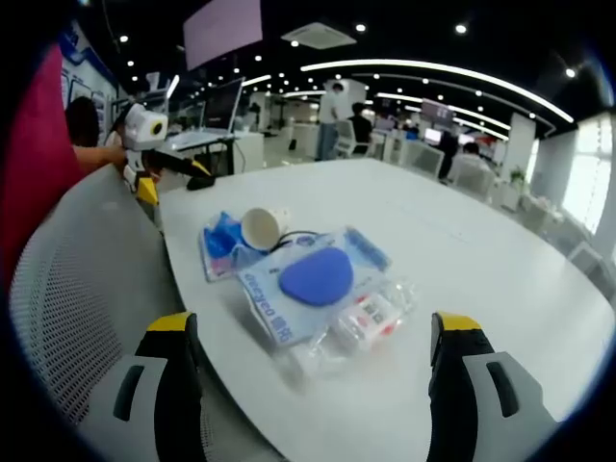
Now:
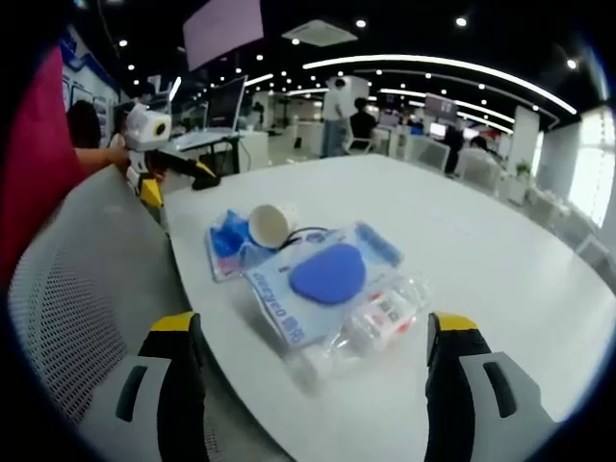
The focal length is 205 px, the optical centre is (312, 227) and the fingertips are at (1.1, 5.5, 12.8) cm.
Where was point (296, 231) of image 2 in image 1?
[286, 234]
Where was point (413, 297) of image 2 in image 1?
[398, 301]
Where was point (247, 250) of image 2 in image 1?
[239, 252]
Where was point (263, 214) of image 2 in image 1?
[255, 217]
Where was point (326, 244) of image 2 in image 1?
[316, 248]
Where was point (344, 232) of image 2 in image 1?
[333, 236]
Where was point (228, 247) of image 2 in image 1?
[221, 248]
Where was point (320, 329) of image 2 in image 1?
[307, 329]
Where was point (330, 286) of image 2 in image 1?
[318, 288]
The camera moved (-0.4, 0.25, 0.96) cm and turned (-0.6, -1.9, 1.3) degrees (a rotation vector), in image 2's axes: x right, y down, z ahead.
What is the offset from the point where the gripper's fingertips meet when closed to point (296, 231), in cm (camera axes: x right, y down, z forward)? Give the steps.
In image 1: (286, 234)
Lens distortion: small
With the camera's turn undone = (286, 234) rotated by (0.6, 1.9, -1.3) degrees = (293, 232)
Shift in x = 293 − 296 = -3 px, too small to triangulate
Depth by eye ≈ 35.0 cm
Right of the camera = (x − centre x) × depth / focal length = (296 − 312) × 35.0 / 205 = -2.7 cm
Down from the camera = (y − centre y) × depth / focal length = (231 − 227) × 35.0 / 205 = 0.7 cm
Offset = (right, down, depth) − fingertips = (-2.7, 0.7, 35.0) − (1.1, 5.5, 12.8) = (-3.8, -4.8, 22.2) cm
Would the fingertips close on that exact spot? no
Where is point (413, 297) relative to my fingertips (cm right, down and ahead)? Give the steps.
In image 1: (398, 301)
Lens distortion: too large to triangulate
Depth by eye ≈ 20.5 cm
Right of the camera ≈ 11.6 cm
Down from the camera ≈ 8.1 cm
Offset = (right, down, depth) − fingertips = (11.6, 8.1, 20.5) − (1.1, 5.5, 12.8) = (10.5, 2.6, 7.7) cm
Would the fingertips close on that exact spot? no
